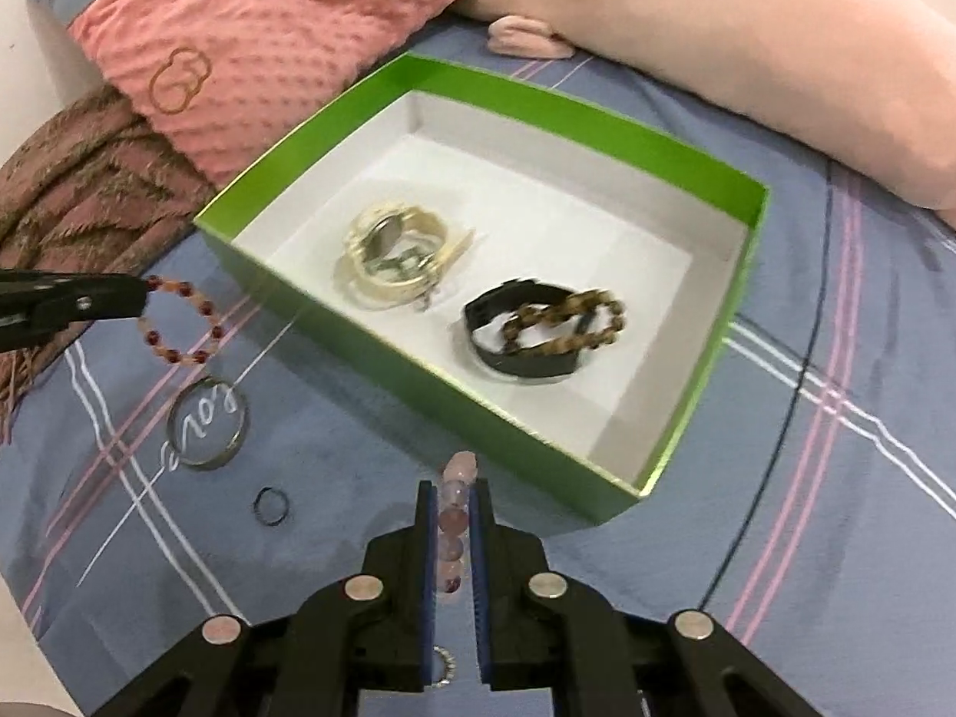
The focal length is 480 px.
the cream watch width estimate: 6.0 cm
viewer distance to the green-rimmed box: 30.7 cm
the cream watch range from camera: 29.5 cm
